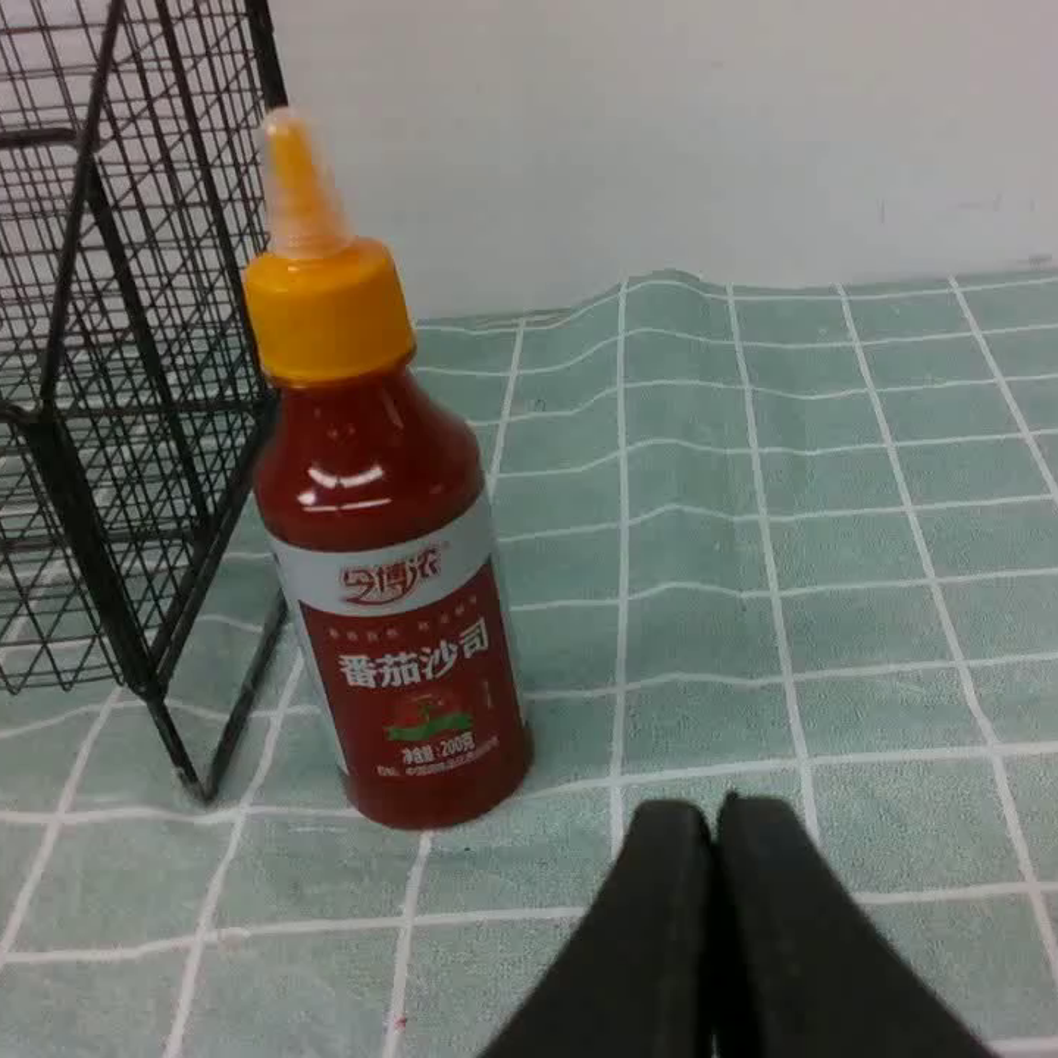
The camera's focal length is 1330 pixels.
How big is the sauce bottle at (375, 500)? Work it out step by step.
Physical span ≈ 17.0 cm
Opposite edges: (265, 124), (468, 817)
Span in pixels = sqrt((468 - 265)^2 + (817 - 124)^2) = 722 px
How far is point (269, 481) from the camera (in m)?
0.291
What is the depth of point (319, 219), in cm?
27.1
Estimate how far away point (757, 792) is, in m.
0.338
